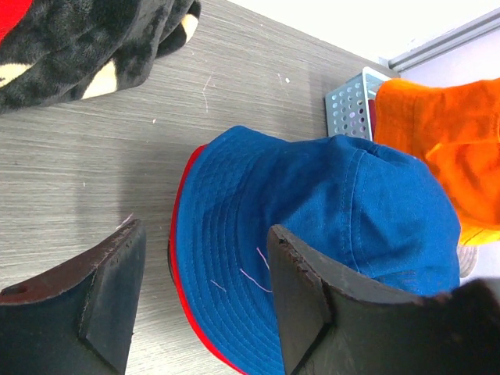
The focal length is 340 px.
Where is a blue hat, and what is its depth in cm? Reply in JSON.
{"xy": [349, 191], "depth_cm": 20.5}
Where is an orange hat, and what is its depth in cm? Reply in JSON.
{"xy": [466, 126], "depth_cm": 35.7}
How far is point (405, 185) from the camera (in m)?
0.209
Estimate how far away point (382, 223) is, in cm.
20.1
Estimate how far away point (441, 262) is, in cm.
20.3
